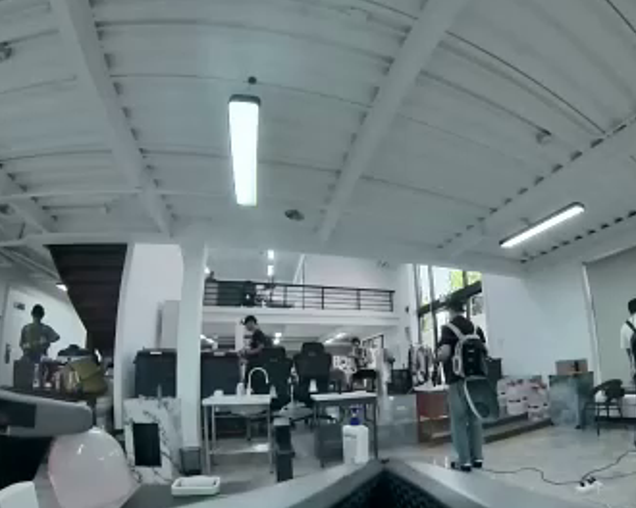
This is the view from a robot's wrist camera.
1. How far from the camera would you say the spot at pixel column 176, row 106 is in centimeters? Leave out the unit.
221
2. How far would I have to move to get from the spot at pixel column 291, row 231 to the spot at pixel column 361, row 156 in a straight line in centimeters? Leave out the unit.
184
3. What depth would a depth sensor at the camera report for the spot at pixel column 465, row 453 in centimeters? Leave out the unit.
207
4. Determine whether the spot at pixel column 361, row 156 is positioned at a distance of less than 100 cm from the camera. Answer yes or no.
No
5. How far is the spot at pixel column 557, row 430 from the spot at pixel column 176, row 106 in centimeters? Leave out the unit.
577
